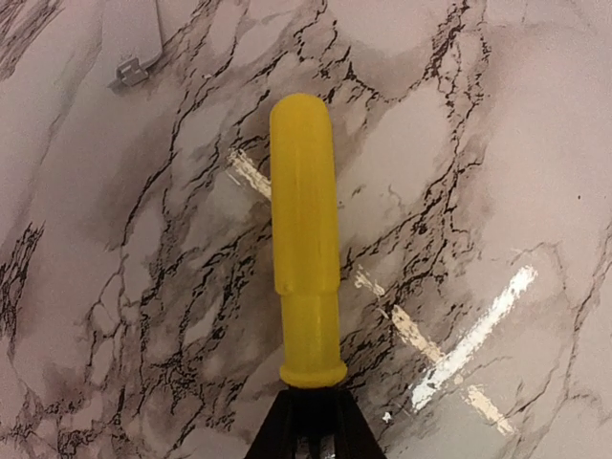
What distance separates pixel [316, 368] from pixel [233, 124], in cm?
Approximately 7.9cm.
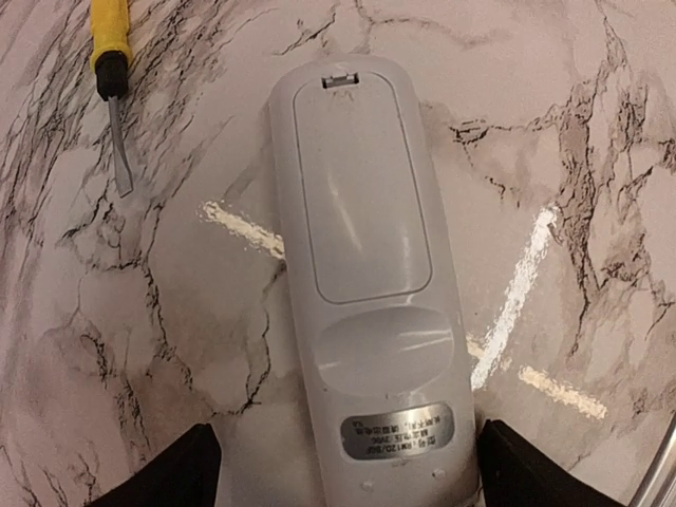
What distance separates pixel [271, 63] from pixel [319, 379], in cm?
Approximately 10.8cm.
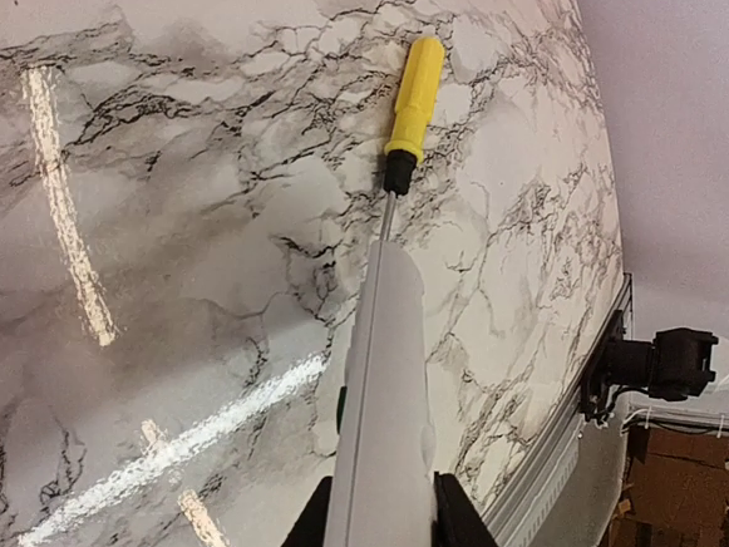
What distance separates pixel [128, 244] from pixel [79, 134], in cm?
Approximately 3.9cm.
